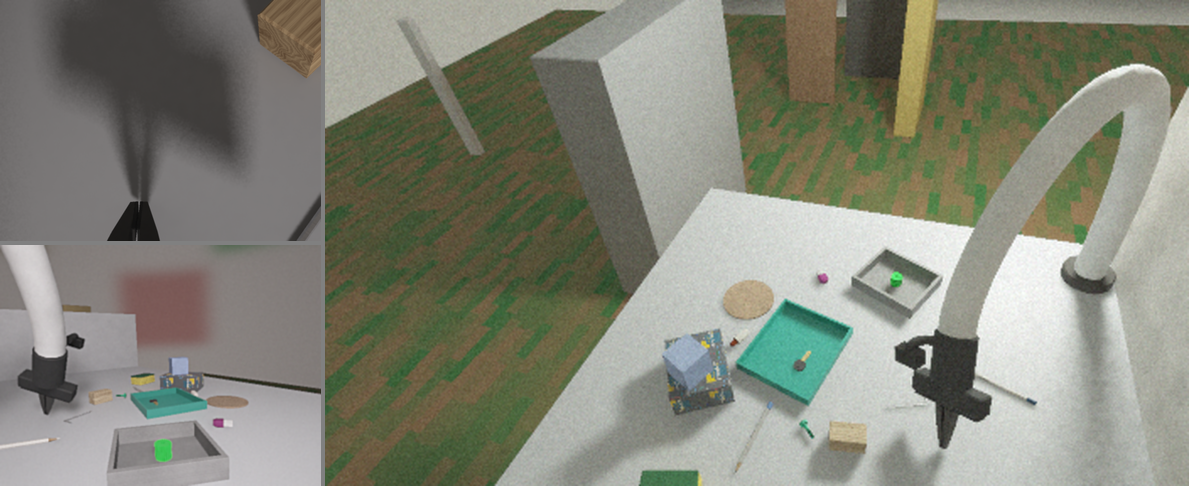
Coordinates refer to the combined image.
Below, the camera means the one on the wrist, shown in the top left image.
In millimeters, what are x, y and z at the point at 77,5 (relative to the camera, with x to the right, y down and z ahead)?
(-65, -90, 220)

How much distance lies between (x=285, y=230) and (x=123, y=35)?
0.155 m

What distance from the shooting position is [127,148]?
0.178 metres

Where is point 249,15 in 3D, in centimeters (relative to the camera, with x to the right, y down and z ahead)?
(5.3, -6.3, 16.7)

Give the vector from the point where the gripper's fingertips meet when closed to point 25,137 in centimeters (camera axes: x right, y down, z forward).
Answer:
(-8.9, -3.7, 5.0)

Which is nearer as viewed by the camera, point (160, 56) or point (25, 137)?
point (160, 56)

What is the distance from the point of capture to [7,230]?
199 mm

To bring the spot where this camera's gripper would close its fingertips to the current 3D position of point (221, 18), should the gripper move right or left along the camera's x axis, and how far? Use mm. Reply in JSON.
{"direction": "right", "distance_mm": 50}

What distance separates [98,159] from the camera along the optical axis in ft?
0.602

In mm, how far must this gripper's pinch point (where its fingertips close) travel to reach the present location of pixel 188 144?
46

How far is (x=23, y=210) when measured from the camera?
19.7 centimetres

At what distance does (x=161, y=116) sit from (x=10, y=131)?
0.413 ft

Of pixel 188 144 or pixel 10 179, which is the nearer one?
pixel 188 144

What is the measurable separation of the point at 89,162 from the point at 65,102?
50mm

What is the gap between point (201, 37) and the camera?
17.5 cm

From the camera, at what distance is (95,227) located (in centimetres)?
17.4

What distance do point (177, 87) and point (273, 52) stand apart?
0.058 meters

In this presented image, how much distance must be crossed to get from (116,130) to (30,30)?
0.125m

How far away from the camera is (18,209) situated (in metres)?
0.199

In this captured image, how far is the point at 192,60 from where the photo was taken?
0.571 ft

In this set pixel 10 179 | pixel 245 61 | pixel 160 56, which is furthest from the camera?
pixel 10 179

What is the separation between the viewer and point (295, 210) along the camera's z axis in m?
0.137

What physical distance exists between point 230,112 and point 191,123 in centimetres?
2.3

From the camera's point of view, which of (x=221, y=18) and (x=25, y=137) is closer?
(x=221, y=18)

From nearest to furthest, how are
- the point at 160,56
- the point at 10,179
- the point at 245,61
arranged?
the point at 245,61 < the point at 160,56 < the point at 10,179

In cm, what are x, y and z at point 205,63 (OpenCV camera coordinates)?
(2.8, -3.5, 17.0)
